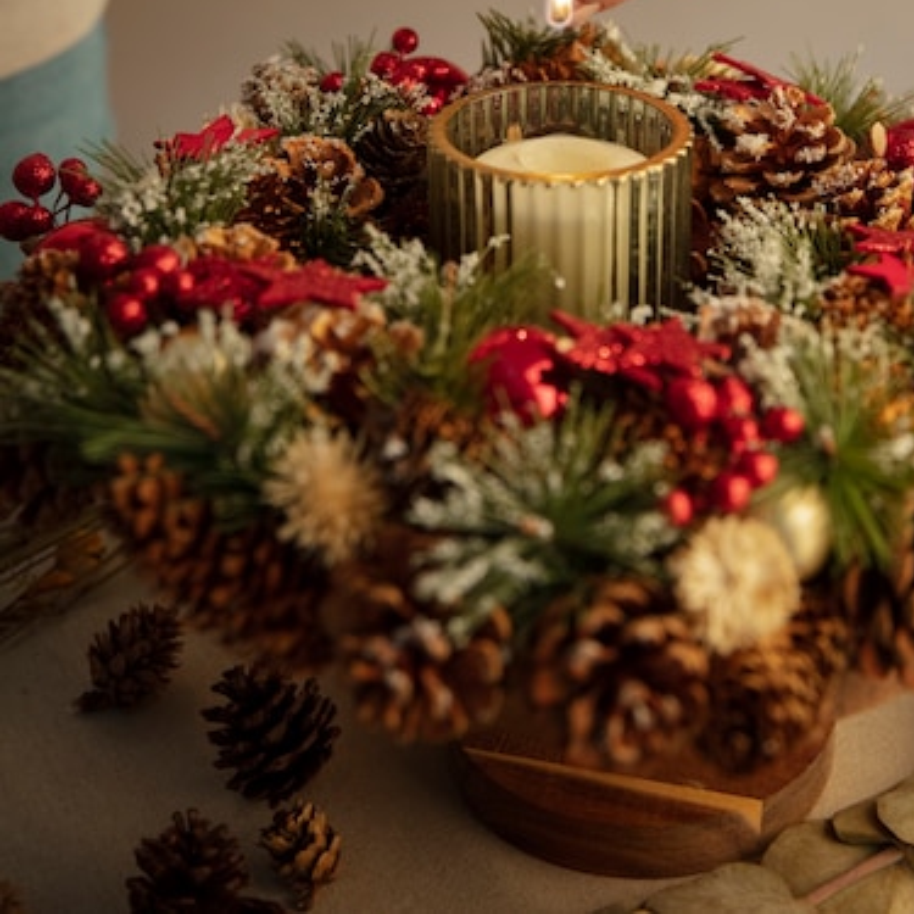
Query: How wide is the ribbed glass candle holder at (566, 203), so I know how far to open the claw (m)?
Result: 0.072 m
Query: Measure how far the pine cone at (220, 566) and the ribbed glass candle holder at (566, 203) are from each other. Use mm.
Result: 191 mm
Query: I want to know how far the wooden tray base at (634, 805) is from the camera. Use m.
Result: 0.765 m
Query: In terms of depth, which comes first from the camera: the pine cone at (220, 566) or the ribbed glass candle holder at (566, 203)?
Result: the pine cone
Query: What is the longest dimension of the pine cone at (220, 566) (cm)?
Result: 7.2 cm
